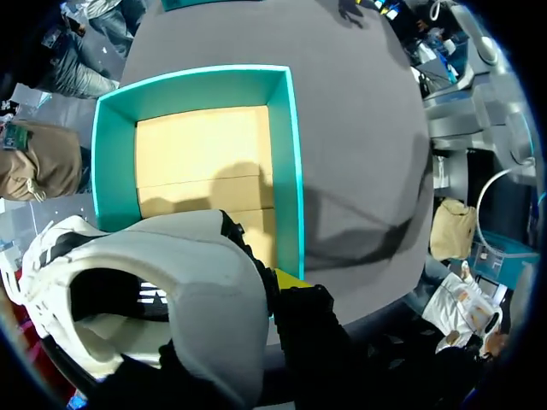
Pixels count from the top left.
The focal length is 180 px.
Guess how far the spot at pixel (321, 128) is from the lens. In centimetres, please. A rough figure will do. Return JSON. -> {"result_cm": 36}
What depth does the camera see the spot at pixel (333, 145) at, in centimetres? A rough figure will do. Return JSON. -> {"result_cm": 37}
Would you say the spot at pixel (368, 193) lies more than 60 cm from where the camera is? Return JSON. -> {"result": false}
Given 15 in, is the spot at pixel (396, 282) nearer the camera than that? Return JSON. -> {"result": false}
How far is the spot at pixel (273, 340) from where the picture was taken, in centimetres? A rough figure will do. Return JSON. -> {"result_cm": 42}
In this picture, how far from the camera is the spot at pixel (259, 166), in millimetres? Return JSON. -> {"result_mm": 343}
